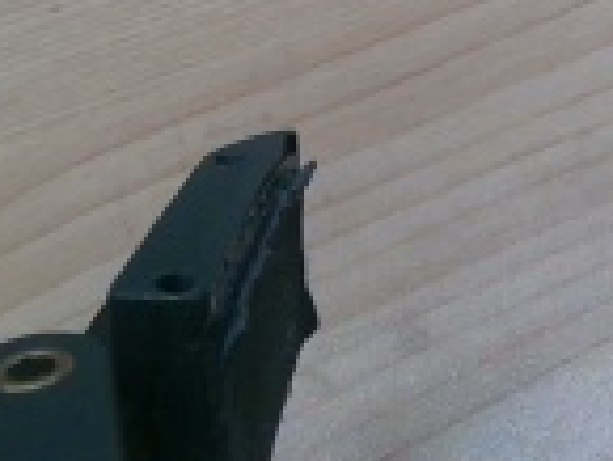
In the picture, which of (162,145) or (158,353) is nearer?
(158,353)

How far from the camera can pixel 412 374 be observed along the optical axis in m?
0.148

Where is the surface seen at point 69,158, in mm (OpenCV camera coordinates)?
(-45, -14, 183)

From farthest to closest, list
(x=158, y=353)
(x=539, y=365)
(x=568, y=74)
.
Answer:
(x=568, y=74), (x=539, y=365), (x=158, y=353)

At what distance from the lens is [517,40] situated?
175 millimetres

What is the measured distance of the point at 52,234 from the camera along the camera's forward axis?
17.6cm

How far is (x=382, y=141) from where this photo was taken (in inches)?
6.73

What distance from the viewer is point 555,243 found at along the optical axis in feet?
0.504

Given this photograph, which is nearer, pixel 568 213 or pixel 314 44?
pixel 568 213

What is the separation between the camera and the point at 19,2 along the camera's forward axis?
20.7 centimetres

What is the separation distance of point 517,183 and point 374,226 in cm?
2.7

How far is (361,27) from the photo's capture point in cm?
18.5

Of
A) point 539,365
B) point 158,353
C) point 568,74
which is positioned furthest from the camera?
point 568,74

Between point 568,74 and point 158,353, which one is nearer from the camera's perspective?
point 158,353

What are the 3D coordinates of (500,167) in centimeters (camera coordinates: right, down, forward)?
(3.5, -1.1, 16.3)

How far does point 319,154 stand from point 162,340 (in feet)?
0.336

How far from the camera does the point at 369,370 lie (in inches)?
5.93

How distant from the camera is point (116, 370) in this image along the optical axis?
74 millimetres

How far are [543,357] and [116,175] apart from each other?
8.7cm

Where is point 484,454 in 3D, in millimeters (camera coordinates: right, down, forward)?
(27, 34, 140)

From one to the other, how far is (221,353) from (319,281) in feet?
0.279

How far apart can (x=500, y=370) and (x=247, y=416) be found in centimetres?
7.3

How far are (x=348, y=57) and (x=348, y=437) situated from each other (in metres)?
0.076
